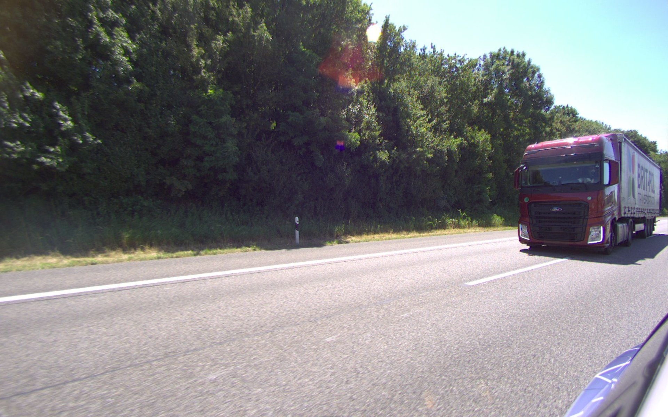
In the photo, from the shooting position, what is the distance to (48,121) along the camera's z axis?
438 inches

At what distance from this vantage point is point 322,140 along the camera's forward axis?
17.7m

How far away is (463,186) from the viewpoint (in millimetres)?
27463

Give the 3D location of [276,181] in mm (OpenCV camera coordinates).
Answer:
(-2429, -1030, 15872)

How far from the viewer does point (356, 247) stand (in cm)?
1185

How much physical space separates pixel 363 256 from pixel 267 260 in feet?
8.69

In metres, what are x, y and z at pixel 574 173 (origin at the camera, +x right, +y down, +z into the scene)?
(8.97, -1.10, 12.65)

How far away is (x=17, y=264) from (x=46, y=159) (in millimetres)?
3033

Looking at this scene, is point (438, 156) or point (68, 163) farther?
point (438, 156)

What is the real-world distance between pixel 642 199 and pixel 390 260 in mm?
12927

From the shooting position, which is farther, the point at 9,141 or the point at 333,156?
the point at 333,156

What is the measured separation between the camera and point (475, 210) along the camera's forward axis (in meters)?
27.2

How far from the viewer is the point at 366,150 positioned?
1991 cm

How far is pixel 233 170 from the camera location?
14.9 meters

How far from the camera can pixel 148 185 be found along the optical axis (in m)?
13.8

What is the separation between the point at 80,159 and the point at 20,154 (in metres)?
2.28

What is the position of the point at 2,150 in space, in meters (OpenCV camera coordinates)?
(-9.05, -1.45, 9.56)

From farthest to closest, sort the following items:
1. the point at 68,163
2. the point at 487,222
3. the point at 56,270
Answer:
the point at 487,222 > the point at 68,163 > the point at 56,270

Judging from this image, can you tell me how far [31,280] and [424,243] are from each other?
11346 millimetres

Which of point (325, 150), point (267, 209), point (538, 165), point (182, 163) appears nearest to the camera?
point (538, 165)

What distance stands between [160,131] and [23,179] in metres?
4.70

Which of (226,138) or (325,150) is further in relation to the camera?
(325,150)

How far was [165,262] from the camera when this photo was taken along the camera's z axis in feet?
27.8
